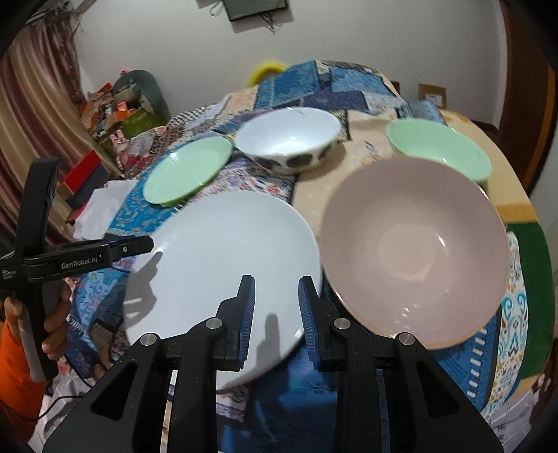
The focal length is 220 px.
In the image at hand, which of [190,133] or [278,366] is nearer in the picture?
[278,366]

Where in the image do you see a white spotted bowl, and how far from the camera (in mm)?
(286, 136), 318 mm

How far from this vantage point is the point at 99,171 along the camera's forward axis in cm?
85.8

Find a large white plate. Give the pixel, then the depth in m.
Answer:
(223, 251), 0.198 m

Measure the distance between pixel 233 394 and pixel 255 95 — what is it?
890 millimetres

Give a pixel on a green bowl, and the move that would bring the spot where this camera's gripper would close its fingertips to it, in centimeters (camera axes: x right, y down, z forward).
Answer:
[435,146], offset (22.5, -15.4, 9.0)

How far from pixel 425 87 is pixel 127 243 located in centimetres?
162.4

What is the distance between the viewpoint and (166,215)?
30.2cm

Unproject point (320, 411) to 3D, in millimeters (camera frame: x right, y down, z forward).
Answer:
(31, 116, 100)

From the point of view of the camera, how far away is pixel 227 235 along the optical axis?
0.206m

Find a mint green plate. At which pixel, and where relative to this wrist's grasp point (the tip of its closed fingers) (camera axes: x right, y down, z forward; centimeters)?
[188,171], offset (-15.7, -14.8, 23.9)

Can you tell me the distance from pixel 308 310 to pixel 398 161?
0.518 feet

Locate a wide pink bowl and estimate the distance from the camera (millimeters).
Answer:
[412,244], 167 millimeters

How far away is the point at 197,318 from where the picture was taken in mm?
159

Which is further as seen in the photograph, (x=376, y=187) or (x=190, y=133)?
(x=190, y=133)

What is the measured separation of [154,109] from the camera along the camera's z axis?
1.325 meters

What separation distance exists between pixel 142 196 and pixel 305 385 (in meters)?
0.408

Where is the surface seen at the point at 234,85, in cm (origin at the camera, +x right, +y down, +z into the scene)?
(-28.6, -110.1, 134.4)

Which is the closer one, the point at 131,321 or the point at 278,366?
the point at 278,366

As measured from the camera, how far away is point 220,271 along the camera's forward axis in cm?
18.7

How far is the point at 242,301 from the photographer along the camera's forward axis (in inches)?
3.74

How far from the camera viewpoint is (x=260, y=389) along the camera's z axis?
0.389 ft
